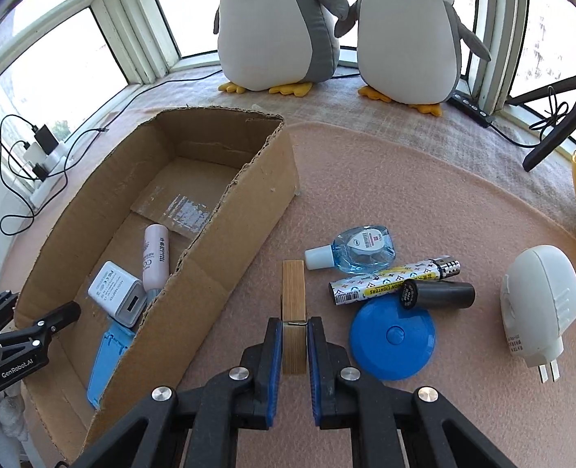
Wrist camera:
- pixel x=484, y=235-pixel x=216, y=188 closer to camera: pixel x=484, y=235
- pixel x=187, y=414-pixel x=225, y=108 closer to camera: pixel x=187, y=414
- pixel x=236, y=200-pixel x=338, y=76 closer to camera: pixel x=236, y=200
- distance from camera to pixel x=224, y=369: 135 mm
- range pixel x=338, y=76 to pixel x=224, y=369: 378 mm
